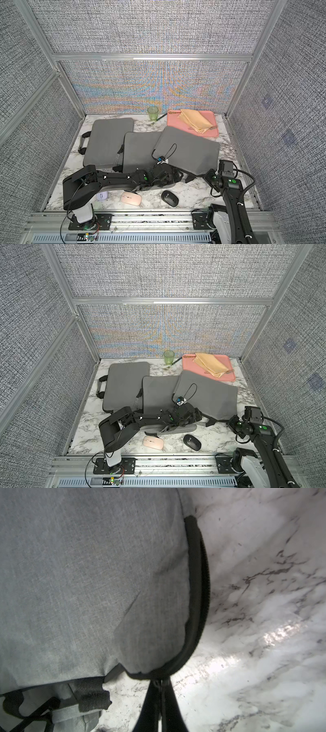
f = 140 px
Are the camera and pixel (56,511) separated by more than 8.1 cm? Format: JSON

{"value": true}

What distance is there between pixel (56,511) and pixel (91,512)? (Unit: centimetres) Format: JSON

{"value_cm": 3.2}

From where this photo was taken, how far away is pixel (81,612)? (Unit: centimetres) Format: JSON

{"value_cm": 10.8}

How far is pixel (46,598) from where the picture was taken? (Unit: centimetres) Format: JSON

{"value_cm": 11.4}

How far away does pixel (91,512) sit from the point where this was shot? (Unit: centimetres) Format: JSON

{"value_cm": 9.8}

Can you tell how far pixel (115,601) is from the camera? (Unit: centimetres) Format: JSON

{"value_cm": 10.2}

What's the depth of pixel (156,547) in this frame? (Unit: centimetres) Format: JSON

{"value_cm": 9.4}

